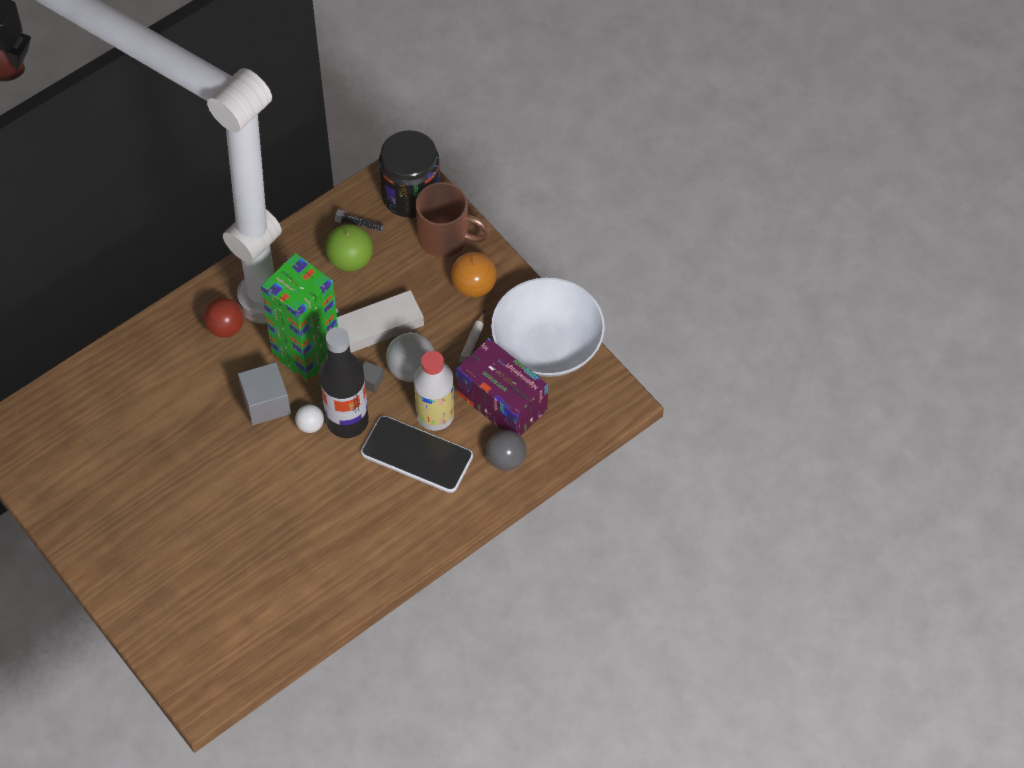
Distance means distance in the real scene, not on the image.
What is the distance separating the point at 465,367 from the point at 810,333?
118.2 centimetres

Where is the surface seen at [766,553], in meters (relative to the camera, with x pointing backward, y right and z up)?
(-4.015, 0.441, -0.294)

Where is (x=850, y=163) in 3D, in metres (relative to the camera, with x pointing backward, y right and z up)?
(-4.414, 0.645, 0.420)

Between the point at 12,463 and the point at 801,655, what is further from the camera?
the point at 801,655

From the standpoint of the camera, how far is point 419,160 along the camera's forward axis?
3.347 m

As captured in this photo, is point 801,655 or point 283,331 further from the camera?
point 801,655

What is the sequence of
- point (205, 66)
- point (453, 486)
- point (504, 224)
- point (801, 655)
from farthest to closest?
point (504, 224) → point (801, 655) → point (453, 486) → point (205, 66)

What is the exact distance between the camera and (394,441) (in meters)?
3.240

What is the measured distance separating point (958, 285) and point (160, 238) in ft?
4.904

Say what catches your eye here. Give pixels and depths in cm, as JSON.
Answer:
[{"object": "block", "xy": [372, 376], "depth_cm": 326.8}, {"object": "bottle", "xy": [343, 387], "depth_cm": 312.8}]

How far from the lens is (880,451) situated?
4113mm

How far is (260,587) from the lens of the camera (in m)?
3.140

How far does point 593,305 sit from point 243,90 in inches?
26.35

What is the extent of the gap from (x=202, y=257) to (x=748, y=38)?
50.70 inches

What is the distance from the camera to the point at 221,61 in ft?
11.477

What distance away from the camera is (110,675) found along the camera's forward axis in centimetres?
390.1

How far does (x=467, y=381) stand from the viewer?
3225 millimetres

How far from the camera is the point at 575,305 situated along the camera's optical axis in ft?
10.926
